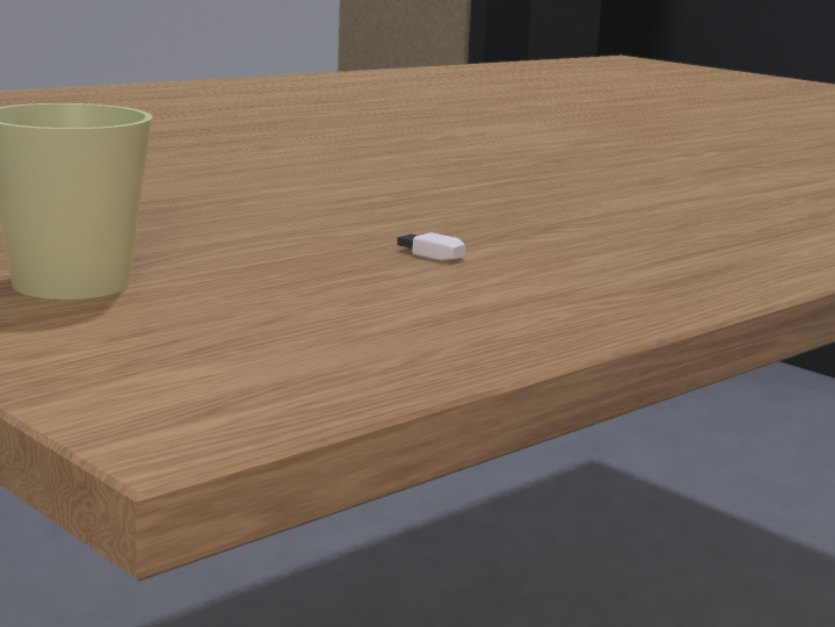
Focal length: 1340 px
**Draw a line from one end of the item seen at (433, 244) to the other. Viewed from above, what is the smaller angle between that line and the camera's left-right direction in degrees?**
37

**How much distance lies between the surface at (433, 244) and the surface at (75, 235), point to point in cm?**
19.0

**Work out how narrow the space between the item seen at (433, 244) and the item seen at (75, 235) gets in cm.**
14.7

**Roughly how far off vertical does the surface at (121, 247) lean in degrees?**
8

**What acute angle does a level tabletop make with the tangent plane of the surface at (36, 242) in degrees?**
82

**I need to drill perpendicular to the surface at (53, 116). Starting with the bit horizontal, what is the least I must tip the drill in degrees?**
9

